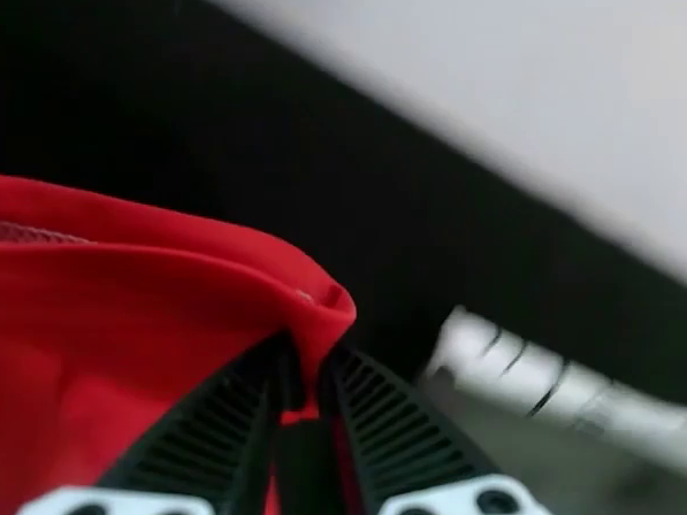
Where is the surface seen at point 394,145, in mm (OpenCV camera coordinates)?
(33, -74, 342)

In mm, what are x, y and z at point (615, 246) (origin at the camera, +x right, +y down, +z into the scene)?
(188, -8, 358)

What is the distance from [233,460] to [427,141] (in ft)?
0.96

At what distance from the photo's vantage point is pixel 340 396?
0.354ft

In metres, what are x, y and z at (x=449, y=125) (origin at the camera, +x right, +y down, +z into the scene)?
(0.074, -0.091, 0.361)

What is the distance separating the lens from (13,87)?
29.0cm

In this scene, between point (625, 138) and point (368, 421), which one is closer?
point (368, 421)

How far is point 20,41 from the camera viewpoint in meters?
0.30

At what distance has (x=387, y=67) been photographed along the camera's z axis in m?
0.36

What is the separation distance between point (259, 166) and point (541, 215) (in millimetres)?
191

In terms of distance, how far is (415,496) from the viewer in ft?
0.26

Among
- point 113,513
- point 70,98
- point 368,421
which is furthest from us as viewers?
point 70,98

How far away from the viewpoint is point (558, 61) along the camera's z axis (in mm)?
353

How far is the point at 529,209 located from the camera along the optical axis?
0.35m

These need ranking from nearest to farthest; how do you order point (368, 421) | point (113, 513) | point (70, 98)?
1. point (113, 513)
2. point (368, 421)
3. point (70, 98)

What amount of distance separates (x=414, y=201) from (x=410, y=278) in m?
0.05

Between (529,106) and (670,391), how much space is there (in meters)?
0.21

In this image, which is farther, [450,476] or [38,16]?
[38,16]

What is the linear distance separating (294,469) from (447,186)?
0.20m

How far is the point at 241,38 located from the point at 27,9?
124 millimetres

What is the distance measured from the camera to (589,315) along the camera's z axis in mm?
330

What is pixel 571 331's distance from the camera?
32.2 centimetres

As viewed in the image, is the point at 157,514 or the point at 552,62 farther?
the point at 552,62
